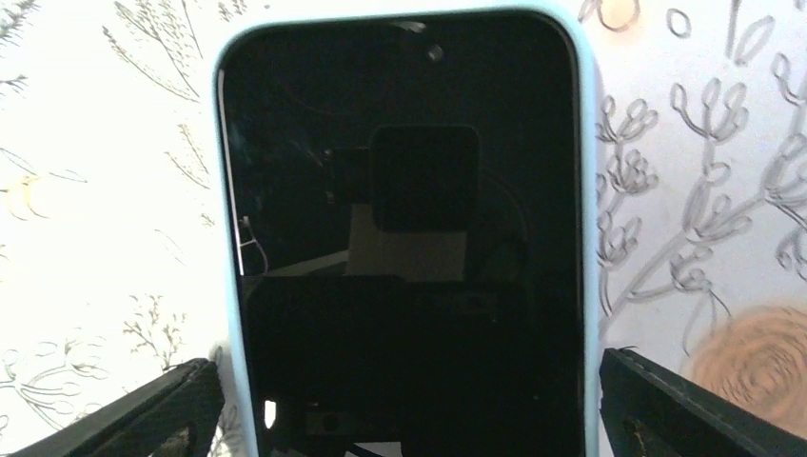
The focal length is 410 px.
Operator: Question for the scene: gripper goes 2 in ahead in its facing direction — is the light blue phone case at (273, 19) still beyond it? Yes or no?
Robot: No
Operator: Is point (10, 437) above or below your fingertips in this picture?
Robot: Below
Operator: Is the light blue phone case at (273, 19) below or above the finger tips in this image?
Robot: Above
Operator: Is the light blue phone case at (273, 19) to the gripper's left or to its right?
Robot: Left
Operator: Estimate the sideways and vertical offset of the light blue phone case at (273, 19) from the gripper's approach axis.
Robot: 1.2 in left, 3.0 in up
